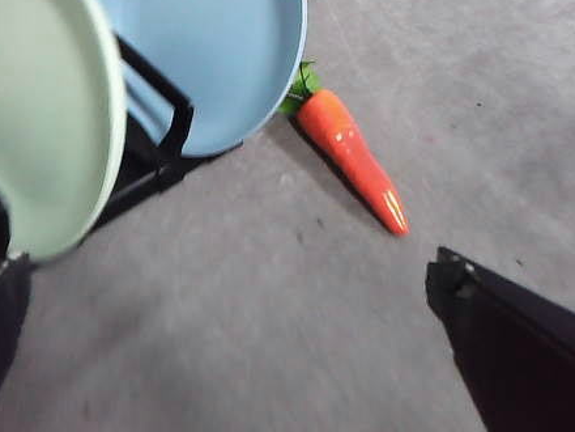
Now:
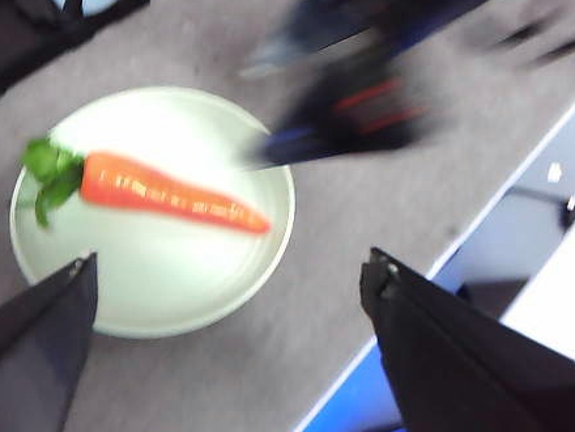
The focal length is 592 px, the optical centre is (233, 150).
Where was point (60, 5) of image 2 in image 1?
[156, 143]
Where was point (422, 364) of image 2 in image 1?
on the gripper
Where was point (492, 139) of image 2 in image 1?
out of view
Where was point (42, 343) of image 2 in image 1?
on the gripper
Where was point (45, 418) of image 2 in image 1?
on the gripper
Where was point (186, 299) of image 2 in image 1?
out of view
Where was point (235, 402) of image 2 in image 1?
out of view
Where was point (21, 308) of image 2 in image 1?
on the gripper
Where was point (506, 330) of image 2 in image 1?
on the gripper
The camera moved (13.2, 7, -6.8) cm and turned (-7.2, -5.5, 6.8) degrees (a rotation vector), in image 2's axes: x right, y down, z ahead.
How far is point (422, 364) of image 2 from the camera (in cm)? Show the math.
Match in image 1: it moves with the camera, so can't triangulate
Depth by eye: about 10.2 cm
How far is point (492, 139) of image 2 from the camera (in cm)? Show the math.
Match in image 1: out of view, so can't triangulate
Depth by eye: about 49.2 cm
